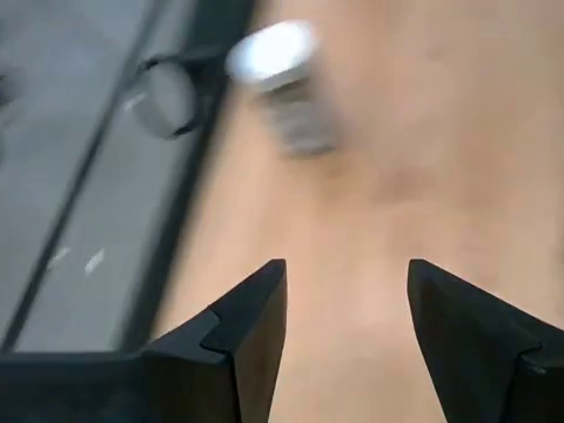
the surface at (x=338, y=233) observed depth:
30.6 centimetres.
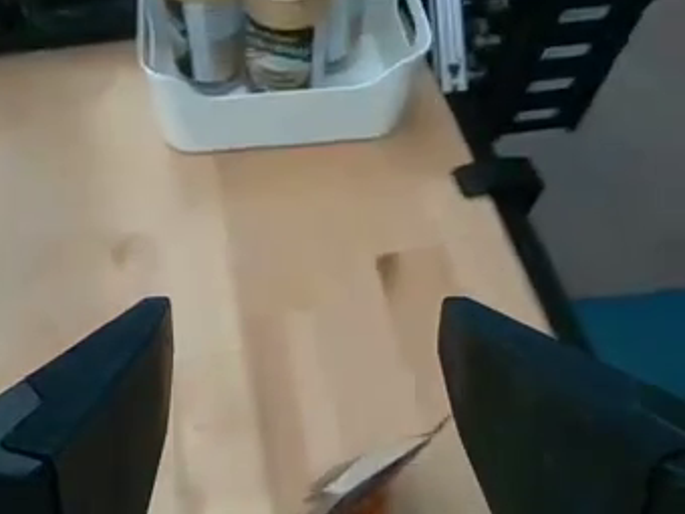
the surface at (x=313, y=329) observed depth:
40.3 centimetres.
